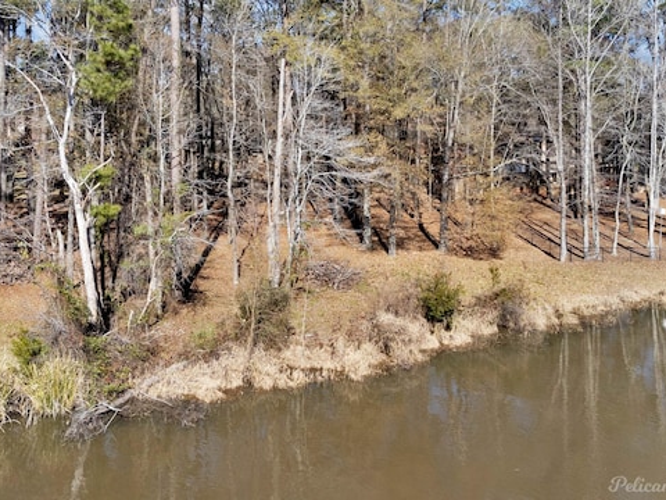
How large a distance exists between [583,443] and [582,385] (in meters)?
3.68

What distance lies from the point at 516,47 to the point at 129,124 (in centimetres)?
2180

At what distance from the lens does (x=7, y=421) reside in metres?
11.4

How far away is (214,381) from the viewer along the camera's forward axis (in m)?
13.6

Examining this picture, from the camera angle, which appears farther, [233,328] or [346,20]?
[346,20]

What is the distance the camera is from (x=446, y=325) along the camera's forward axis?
717 inches

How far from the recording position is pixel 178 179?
17.0 metres

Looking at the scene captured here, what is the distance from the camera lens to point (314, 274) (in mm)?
21600

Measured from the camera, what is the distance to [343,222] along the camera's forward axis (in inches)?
1288

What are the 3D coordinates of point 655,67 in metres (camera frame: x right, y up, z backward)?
(15.69, 8.89, -29.20)

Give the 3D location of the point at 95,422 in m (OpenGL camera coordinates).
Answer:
(-4.69, -3.41, -11.31)

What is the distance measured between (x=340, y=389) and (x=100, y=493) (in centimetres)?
630

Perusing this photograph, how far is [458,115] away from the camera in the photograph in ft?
90.8

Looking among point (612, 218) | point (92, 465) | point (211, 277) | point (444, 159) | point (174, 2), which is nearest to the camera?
point (92, 465)

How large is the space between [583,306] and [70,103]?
1843 centimetres

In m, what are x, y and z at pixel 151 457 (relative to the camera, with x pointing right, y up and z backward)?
(-3.35, -3.84, -10.67)

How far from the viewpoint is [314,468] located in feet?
34.6

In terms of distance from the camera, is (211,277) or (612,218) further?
(612,218)

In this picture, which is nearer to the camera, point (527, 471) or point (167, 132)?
point (527, 471)

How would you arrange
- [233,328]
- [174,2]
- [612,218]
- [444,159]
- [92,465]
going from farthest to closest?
[612,218] > [444,159] > [174,2] > [233,328] > [92,465]

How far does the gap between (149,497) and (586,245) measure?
24.7 m

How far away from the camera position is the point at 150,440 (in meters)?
11.3

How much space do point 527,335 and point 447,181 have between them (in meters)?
10.1
